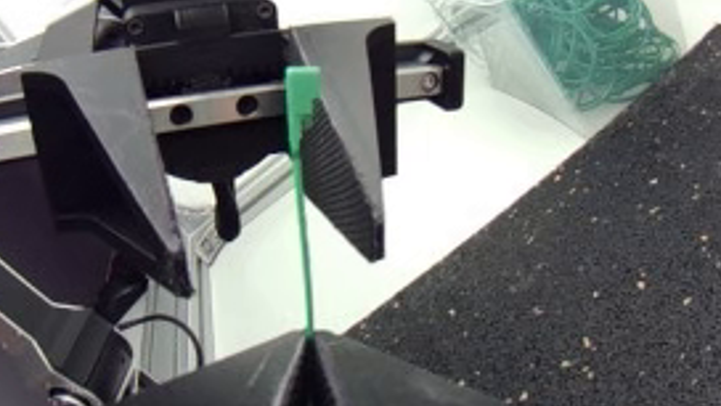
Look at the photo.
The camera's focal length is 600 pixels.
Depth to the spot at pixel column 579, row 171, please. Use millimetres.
464
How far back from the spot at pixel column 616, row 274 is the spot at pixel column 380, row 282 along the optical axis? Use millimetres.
173
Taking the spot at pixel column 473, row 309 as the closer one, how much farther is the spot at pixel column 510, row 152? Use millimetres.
138
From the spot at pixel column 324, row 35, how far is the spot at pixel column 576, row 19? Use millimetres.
354
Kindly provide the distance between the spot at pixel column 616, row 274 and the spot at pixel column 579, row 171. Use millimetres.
120
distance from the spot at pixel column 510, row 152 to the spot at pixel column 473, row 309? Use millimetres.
196
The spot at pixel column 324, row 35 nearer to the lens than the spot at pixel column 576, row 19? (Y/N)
Y.
